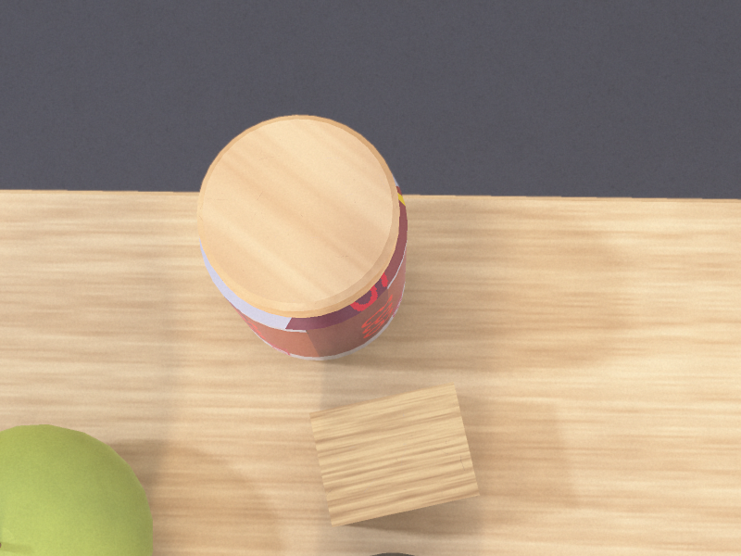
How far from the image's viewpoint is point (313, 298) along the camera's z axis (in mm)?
308

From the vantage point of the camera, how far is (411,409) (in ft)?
1.163

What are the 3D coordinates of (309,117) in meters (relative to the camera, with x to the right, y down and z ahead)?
(-0.018, -0.048, 0.320)

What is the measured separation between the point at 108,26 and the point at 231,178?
83.1cm

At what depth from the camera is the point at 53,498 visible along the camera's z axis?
1.079ft

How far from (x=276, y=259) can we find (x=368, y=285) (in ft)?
0.091

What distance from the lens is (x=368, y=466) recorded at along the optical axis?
351 mm

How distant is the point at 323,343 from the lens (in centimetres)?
35.6

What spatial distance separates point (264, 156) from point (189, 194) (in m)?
0.108

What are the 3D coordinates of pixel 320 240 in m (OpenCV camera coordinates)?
(-0.015, -0.011, 0.311)

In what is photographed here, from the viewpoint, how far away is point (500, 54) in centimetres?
107.0

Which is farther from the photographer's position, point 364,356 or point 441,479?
point 364,356

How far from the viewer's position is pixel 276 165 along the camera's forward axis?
1.038 ft

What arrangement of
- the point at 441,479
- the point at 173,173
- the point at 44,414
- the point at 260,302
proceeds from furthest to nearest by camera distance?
the point at 173,173 → the point at 44,414 → the point at 441,479 → the point at 260,302

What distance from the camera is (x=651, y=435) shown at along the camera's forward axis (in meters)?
0.394

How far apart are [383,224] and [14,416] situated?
0.175 metres

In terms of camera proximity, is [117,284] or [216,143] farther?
[216,143]
